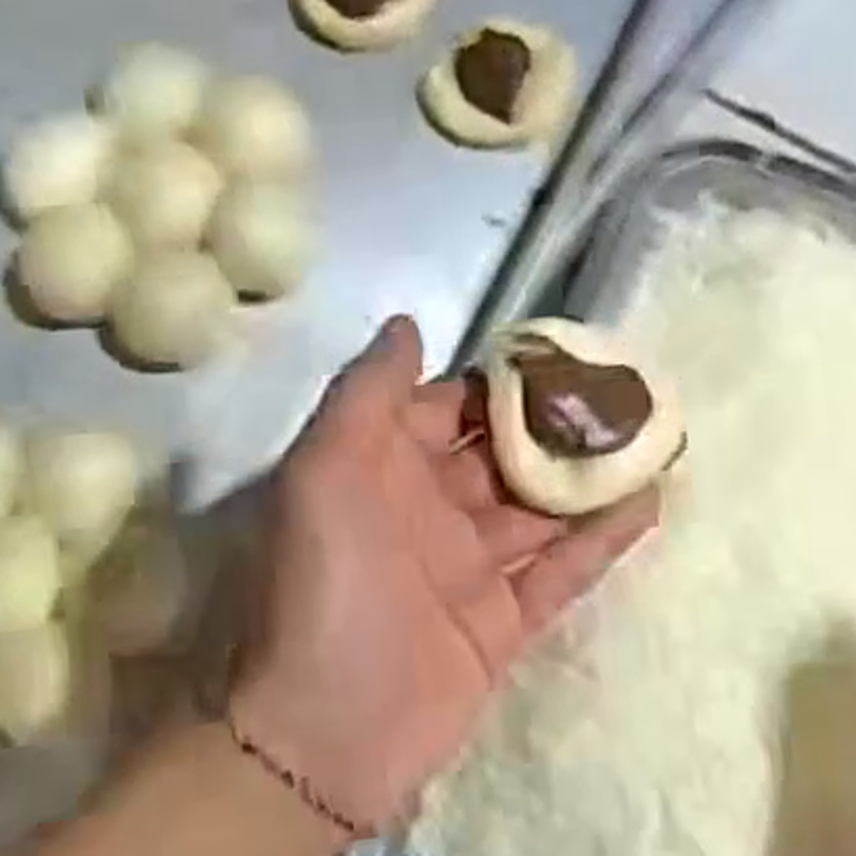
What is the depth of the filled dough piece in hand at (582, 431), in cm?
39.4
